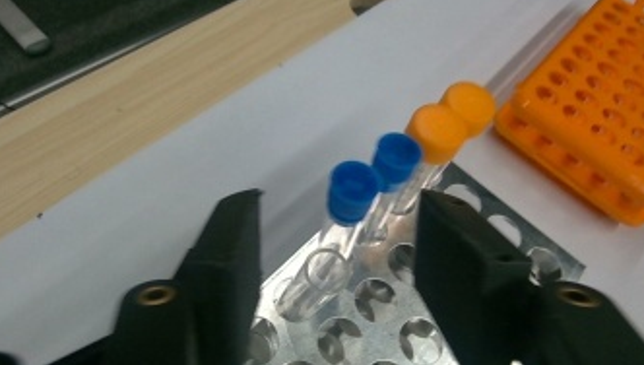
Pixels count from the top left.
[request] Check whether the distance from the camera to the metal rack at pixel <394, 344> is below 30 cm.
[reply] yes
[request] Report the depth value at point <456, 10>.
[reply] approximately 41.5 cm
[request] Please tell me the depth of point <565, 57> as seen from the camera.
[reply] approximately 32.8 cm
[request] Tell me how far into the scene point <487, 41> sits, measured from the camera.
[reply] approximately 40.0 cm
